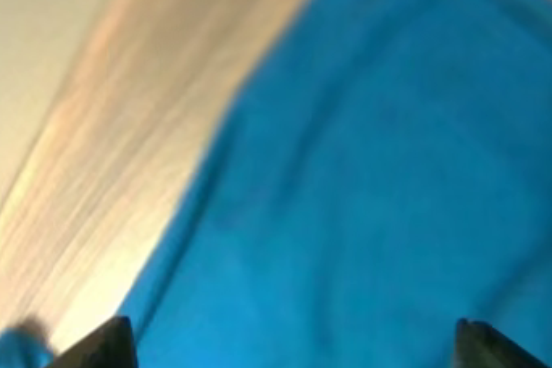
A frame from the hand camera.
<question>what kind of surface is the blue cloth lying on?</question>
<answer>a light wood-grain surface</answer>
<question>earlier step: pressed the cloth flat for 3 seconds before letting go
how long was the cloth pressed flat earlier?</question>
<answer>3 seconds</answer>
<question>Fingertips: closer than 10 centimetres to the spot @ (409, 186)? (yes/no)</question>
<answer>no</answer>
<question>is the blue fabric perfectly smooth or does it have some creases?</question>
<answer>it has some soft creases in it.</answer>
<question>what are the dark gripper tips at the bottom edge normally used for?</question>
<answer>gripping and picking things up</answer>
